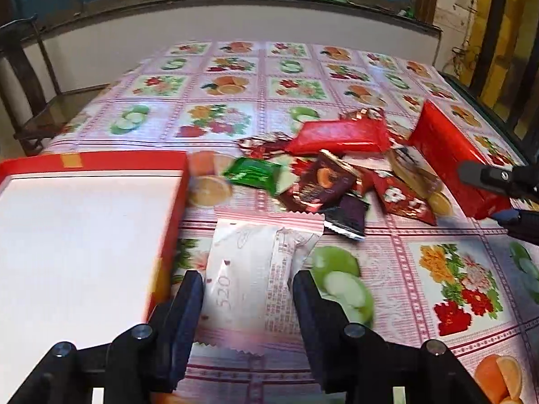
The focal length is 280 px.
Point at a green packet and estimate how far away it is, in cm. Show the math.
Pixel: (258, 173)
Endpoints: (230, 165), (277, 180)
Apparent size = sqrt((277 - 230)^2 + (180 - 165)^2) = 49 px
Physical size ≈ 4.7 cm
Depth = focal length * physical size / apparent size = 280 * 4.7 / 49 = 26.9 cm
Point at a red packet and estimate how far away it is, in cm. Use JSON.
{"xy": [436, 138], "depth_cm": 18.2}
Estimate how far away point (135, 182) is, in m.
0.257
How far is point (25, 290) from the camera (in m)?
0.168
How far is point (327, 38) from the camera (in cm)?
116.2
